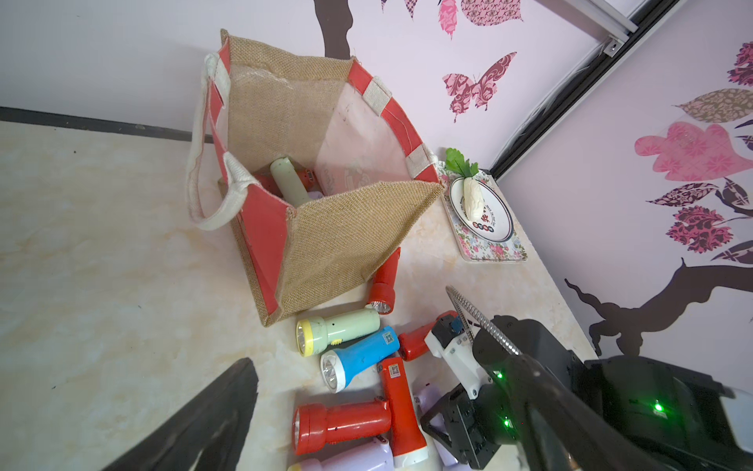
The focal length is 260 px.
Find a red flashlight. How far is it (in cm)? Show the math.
Pixel: (322, 426)
Edge pixels: (292, 432), (390, 411)
Span in the image = sqrt((390 - 292)^2 + (432 - 411)^2) = 100 px
Real span: about 12.1 cm
Depth = focal length * real span / span in the image = 260 * 12.1 / 100 = 31.5 cm
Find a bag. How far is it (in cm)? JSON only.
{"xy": [304, 108], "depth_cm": 38.3}
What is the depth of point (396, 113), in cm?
37.8
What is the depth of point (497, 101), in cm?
71.6
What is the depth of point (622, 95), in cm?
63.7
